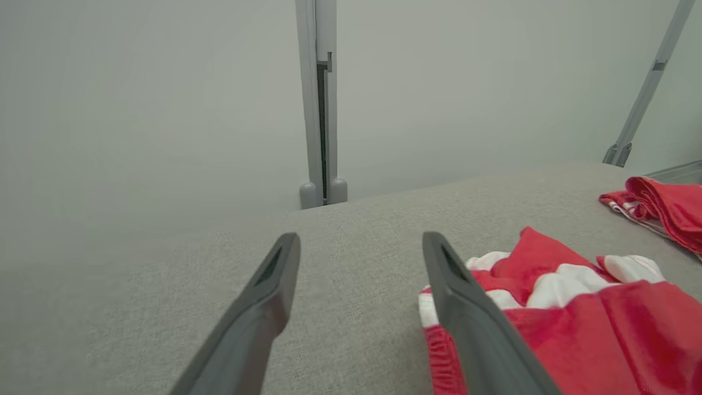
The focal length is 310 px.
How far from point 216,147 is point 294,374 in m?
0.524

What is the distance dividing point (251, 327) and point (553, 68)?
98.1 centimetres

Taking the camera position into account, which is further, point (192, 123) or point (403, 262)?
point (192, 123)

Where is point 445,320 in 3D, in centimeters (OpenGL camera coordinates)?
(2.6, -3.4, -8.1)

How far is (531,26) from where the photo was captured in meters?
0.710

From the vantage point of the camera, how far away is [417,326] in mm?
226

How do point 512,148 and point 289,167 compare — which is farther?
point 512,148

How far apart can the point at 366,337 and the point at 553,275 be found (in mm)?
133

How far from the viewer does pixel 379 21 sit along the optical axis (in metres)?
0.607

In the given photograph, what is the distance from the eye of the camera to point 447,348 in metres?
0.156

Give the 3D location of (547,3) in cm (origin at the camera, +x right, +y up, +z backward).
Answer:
(45.0, 44.6, -69.6)

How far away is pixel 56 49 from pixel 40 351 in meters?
0.466

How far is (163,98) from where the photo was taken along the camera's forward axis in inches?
21.73

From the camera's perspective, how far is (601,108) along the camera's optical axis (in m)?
0.922

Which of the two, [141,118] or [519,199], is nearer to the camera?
[519,199]

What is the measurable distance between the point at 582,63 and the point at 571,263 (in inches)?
33.65

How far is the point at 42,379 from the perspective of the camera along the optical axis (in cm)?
20.0

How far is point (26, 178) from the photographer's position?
1.750 feet

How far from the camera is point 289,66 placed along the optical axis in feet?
1.957

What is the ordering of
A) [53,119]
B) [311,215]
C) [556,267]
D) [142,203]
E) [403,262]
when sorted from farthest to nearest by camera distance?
[142,203] > [53,119] > [311,215] > [403,262] > [556,267]

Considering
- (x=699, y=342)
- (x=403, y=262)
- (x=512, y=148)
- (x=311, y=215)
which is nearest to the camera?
(x=699, y=342)

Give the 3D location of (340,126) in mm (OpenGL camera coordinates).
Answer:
(-21, 154, -686)

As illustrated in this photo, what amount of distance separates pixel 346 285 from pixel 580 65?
94.2cm
